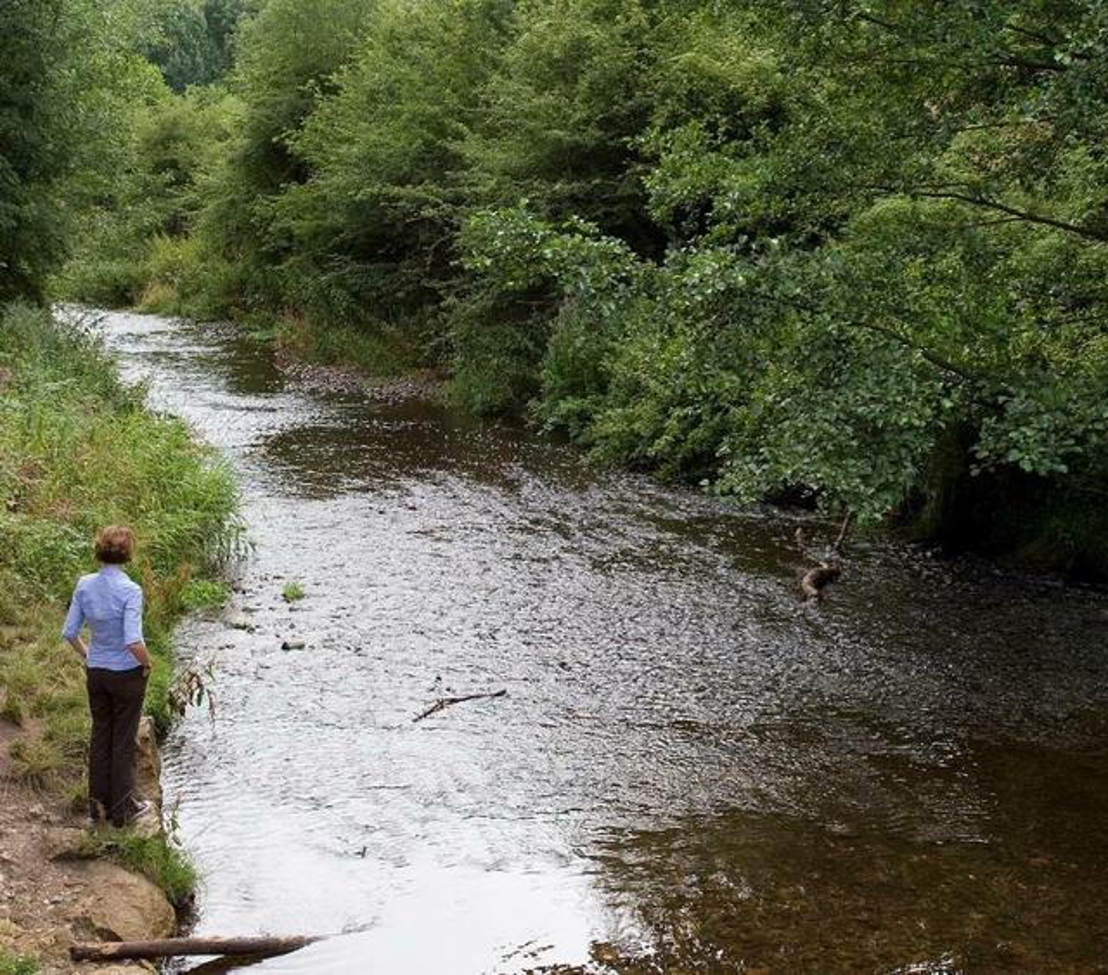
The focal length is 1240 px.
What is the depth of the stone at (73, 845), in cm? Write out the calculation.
Opposite edges: (44, 843), (95, 843)
Actual span ≈ 28.3 cm
Apparent span = 95 - 44 = 51 px
Depth = focal length * actual span / apparent span = 1240 * 28.3 / 51 = 688.1 cm
